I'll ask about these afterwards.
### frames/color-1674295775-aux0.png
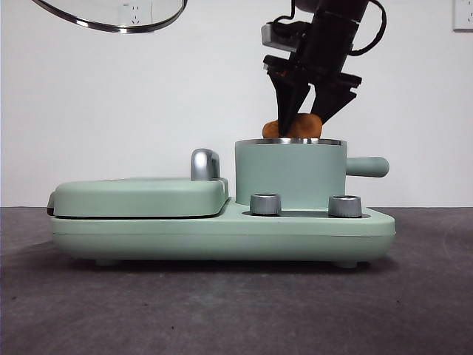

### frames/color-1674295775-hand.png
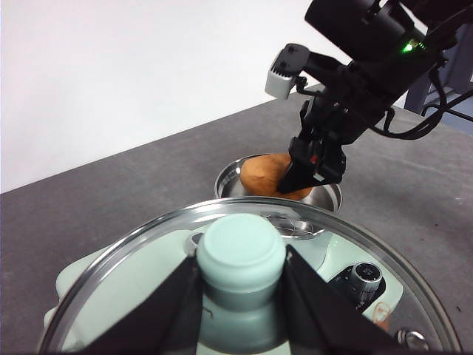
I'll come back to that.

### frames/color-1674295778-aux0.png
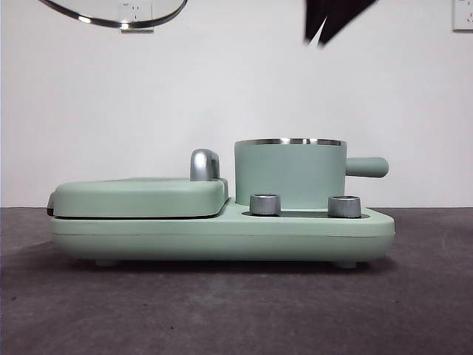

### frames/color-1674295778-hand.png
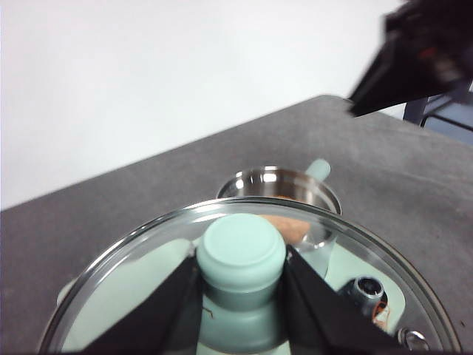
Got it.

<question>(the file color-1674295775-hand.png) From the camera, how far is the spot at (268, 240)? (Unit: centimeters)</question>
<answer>10.8cm</answer>
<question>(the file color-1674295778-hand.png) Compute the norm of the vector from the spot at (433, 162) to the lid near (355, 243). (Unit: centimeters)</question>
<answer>72.5cm</answer>
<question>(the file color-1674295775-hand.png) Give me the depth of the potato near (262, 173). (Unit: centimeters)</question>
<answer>40.5cm</answer>
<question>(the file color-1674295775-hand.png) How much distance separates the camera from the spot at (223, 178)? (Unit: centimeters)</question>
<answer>42.3cm</answer>
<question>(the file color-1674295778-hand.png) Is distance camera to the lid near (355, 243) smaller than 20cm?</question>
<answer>yes</answer>
